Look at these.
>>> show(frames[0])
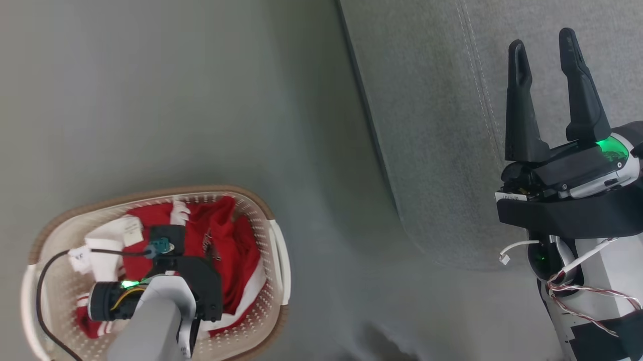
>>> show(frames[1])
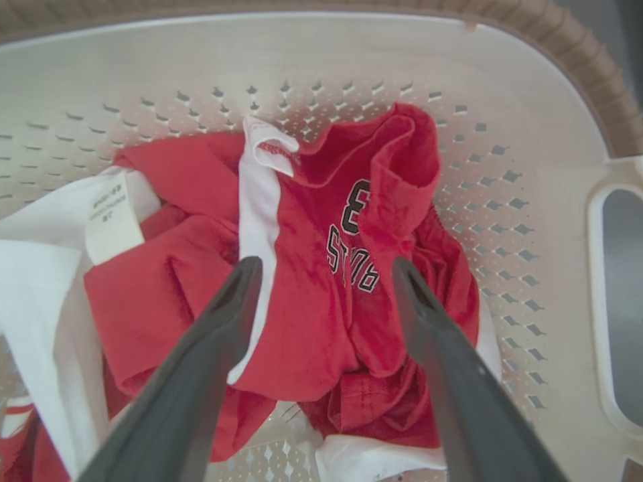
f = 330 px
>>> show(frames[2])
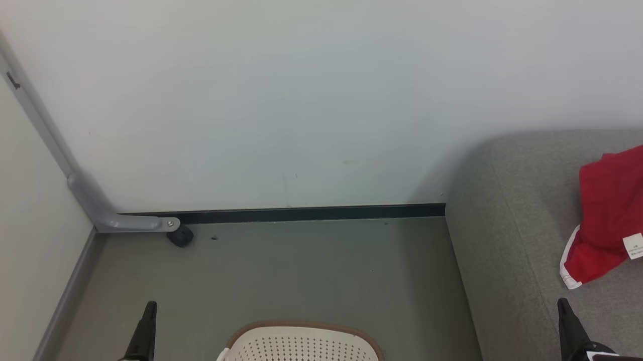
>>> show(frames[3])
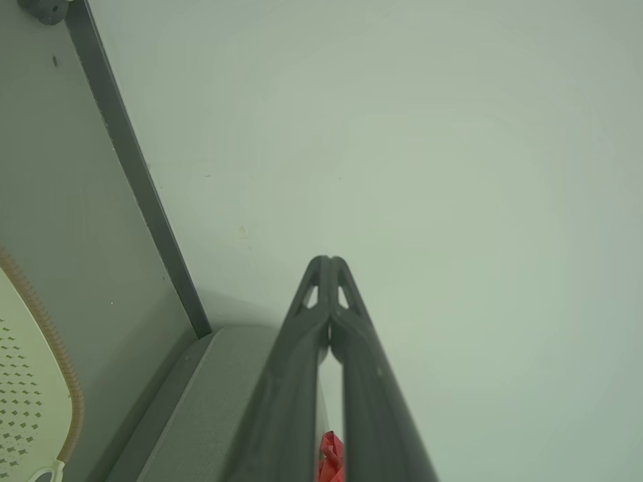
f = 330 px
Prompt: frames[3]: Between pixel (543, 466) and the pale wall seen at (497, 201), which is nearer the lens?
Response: The pale wall seen at (497, 201)

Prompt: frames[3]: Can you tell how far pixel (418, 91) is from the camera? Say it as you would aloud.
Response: Fifty-four centimetres

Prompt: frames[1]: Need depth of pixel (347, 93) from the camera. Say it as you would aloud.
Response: Sixteen centimetres

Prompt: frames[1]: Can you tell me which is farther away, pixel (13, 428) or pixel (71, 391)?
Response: Pixel (13, 428)

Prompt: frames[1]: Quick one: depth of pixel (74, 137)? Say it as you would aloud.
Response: Fifteen centimetres

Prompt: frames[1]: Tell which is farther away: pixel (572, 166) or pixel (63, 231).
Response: Pixel (63, 231)

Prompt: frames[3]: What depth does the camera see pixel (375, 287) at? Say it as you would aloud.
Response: Seventy-four centimetres

